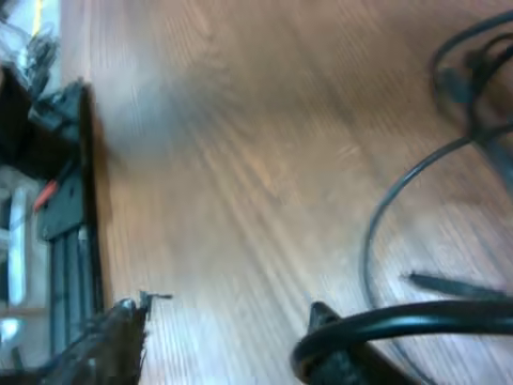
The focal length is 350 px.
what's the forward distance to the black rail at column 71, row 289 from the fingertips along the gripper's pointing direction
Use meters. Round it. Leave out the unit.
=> 0.21
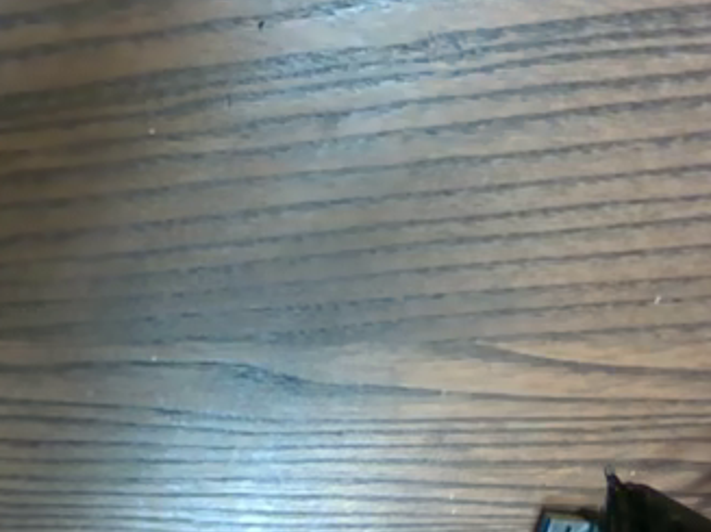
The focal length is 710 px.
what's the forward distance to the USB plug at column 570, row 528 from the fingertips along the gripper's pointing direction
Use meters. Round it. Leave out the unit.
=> 0.09
